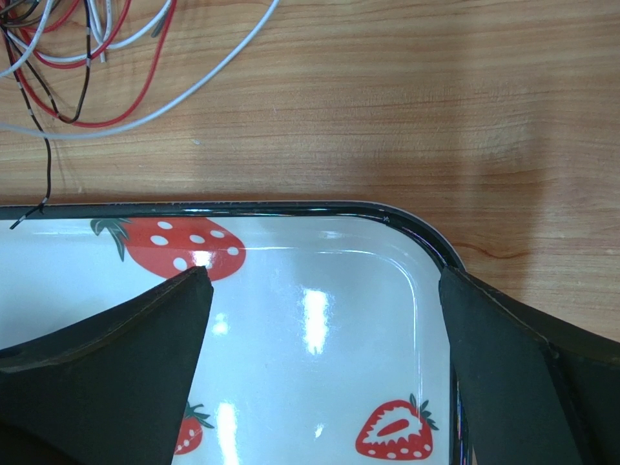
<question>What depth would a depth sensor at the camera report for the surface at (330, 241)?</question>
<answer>175 mm.</answer>
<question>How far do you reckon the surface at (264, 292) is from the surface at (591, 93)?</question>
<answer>152 mm.</answer>
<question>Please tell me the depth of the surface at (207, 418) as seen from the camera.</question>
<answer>222 mm.</answer>
